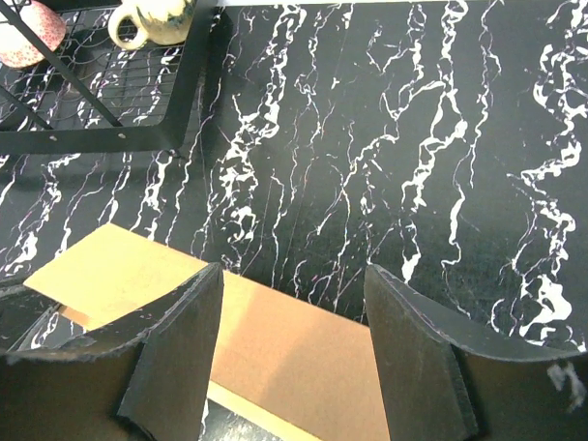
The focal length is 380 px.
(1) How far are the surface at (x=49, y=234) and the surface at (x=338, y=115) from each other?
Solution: ~0.40 metres
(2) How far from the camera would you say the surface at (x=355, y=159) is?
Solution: ~0.42 metres
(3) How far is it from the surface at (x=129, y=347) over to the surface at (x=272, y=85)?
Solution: ~0.46 metres
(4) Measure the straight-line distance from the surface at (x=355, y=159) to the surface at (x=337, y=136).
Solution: ~0.04 metres
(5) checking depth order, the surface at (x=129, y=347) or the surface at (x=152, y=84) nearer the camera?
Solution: The surface at (x=129, y=347)
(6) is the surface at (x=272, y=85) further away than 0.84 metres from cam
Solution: No
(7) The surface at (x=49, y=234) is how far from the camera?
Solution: ~0.50 metres
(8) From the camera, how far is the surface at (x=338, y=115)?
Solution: ~0.45 metres
